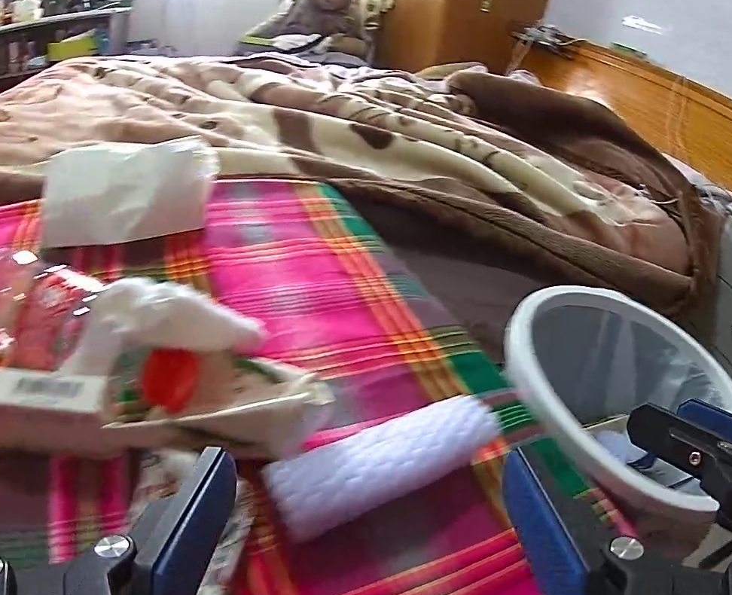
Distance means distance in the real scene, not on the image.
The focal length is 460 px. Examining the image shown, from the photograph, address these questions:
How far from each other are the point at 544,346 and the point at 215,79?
106.3cm

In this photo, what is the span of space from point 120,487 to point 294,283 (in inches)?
7.22

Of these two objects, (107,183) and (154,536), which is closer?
(154,536)

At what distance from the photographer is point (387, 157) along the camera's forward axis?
2.392 ft

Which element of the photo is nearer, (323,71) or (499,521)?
(499,521)

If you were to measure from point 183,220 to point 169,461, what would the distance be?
0.715 feet

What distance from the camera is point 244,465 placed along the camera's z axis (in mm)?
199

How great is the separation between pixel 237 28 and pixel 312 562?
8.799 feet

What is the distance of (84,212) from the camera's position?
0.29 m

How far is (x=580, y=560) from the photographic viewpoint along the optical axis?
2.73 inches

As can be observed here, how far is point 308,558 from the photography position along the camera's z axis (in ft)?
0.55

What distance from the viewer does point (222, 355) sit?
218 millimetres

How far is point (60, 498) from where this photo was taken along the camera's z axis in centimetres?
16.1

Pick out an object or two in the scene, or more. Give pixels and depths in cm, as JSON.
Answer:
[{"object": "plaid cloth", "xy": [388, 575], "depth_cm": 16.7}, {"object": "red cap", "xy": [170, 375], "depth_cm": 19.2}]

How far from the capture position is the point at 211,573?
5.25 inches

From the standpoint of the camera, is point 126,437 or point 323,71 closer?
point 126,437

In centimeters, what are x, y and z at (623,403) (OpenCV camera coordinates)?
(26.4, 10.4, 41.4)

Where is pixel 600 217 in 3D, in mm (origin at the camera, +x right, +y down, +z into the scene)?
(428, -154, 768)
